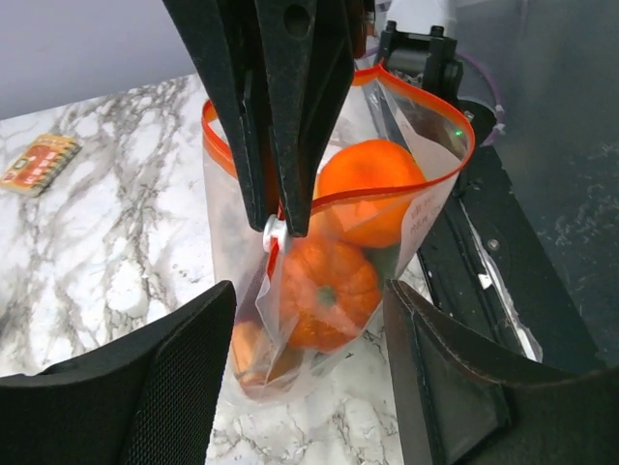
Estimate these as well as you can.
Operator: Taking 30 cm as the threshold, is point (241,447) beyond it from the camera?
Robot: Yes.
Operator: Of the two, point (582,208) and point (146,61), which one is farther back? Reply in plain English.
Robot: Probably point (146,61).
Operator: So how far away from us is point (147,330) in this picture? Reply in plain English.
Robot: The camera is 9.9 cm from point (147,330).
Operator: Point (472,418) vs point (372,185), which is nearer the lens? Reply in plain English.
Robot: Point (472,418) is closer to the camera.
Operator: camera to point (512,29) distance pls
Reply in plain English.
Robot: Somewhere near 62.3 cm.
Operator: Estimate the distance that separates point (372,185) and point (582,208). Reply in plain English.
Robot: Approximately 31.5 cm.
